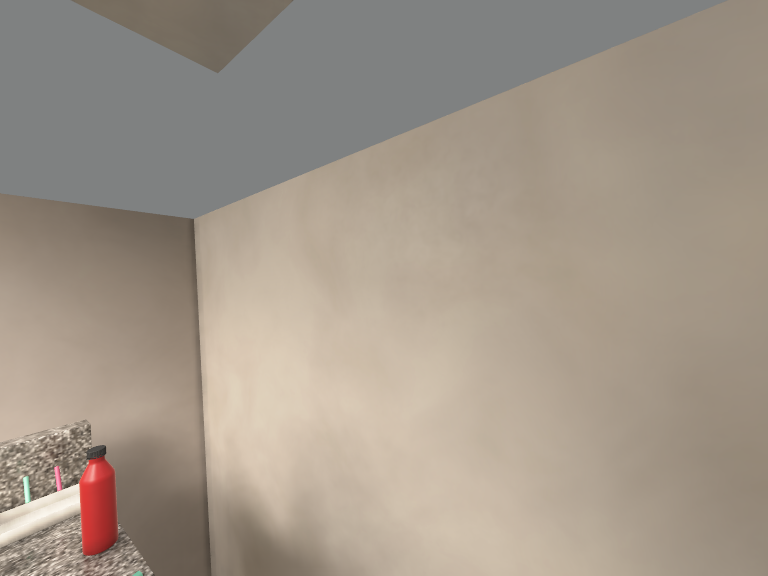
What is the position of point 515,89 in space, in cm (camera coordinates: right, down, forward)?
(27.1, -40.9, 65.0)

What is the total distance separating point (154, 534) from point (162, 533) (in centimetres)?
3.4

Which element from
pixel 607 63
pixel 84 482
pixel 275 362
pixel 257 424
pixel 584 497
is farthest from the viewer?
pixel 257 424

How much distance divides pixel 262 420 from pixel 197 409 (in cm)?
55.1

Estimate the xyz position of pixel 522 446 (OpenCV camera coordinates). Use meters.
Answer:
(0.291, 0.333, 0.663)

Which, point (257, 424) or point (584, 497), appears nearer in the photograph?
point (584, 497)

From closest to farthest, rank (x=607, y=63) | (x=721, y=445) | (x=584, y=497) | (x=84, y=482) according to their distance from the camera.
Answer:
(x=721, y=445) < (x=607, y=63) < (x=584, y=497) < (x=84, y=482)

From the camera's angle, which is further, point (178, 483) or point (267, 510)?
point (178, 483)

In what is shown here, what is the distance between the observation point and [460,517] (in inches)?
29.69

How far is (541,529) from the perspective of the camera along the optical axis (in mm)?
645

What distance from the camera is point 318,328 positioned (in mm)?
1046

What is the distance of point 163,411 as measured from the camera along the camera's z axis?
4.821 ft

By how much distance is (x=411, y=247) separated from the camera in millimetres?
816

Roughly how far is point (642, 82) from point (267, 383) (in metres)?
1.35

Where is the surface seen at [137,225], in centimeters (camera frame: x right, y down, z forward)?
(-110.8, -28.1, 141.9)

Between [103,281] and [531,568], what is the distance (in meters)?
1.73

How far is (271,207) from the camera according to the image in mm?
1189

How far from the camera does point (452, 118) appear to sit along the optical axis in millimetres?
736

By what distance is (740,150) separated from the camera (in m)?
0.46

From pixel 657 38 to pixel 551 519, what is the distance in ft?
2.91

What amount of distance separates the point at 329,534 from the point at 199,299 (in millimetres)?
1199

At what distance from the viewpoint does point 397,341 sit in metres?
0.85

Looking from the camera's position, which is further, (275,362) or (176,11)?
(176,11)
